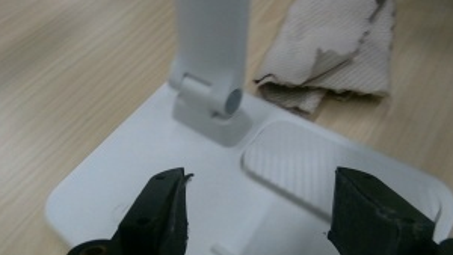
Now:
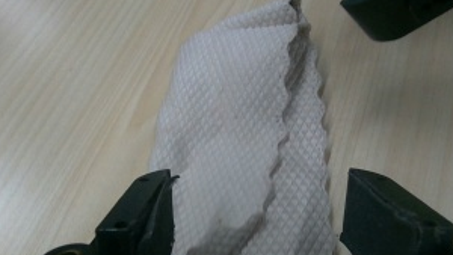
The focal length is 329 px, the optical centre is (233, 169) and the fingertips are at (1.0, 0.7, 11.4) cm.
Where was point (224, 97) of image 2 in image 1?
[333, 5]
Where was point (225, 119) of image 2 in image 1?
[333, 16]
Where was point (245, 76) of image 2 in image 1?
out of view
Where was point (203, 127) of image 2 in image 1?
[316, 19]
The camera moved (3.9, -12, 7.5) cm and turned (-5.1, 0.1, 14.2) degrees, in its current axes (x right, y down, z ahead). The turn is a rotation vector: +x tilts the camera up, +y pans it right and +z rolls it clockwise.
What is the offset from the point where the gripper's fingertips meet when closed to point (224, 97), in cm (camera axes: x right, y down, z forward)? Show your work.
In image 1: (333, 5)
Lens distortion: small
With the camera's turn undone = (333, 5) rotated by (5.1, -0.1, -14.2) degrees = (288, -54)
Shift in y = -54 - 97 = -151 px
Pixels from centre = -54 - 169 = -223 px
Depth = (focal length × move down - pixels from centre × move ahead) / shift = (329 × (-12) - (-223) × 7.5) / (-151) = (-3948 - (-1672.5)) / (-151) = -2275.5 / (-151) = 15.1 cm
Right of the camera = (x - centre x) × depth / focal length = (224 - 233) × 15.1 / 329 = -0.4 cm
Down from the camera = (y - centre y) × depth / focal length = (97 - 169) × 15.1 / 329 = -3.3 cm
Offset = (right, down, depth) - fingertips = (-0.4, -3.3, 15.1) - (1.0, 0.7, 11.4) = (-1.4, -4.0, 3.7) cm
Between the fingers? no
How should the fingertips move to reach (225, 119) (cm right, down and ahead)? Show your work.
In image 1: (333, 16)
Lens distortion: small
With the camera's turn undone = (333, 16) rotated by (5.1, -0.1, -14.2) degrees = (291, -42)
Shift in y = -42 - 119 = -161 px
Pixels from centre = -42 - 169 = -211 px
Depth = (focal length × move down - pixels from centre × move ahead) / shift = (329 × (-12) - (-211) × 7.5) / (-161) = (-3948 - (-1582.5)) / (-161) = -2365.5 / (-161) = 14.7 cm
Right of the camera = (x - centre x) × depth / focal length = (225 - 233) × 14.7 / 329 = -0.4 cm
Down from the camera = (y - centre y) × depth / focal length = (119 - 169) × 14.7 / 329 = -2.2 cm
Offset = (right, down, depth) - fingertips = (-0.4, -2.2, 14.7) - (1.0, 0.7, 11.4) = (-1.4, -2.9, 3.3) cm
Between the fingers? no
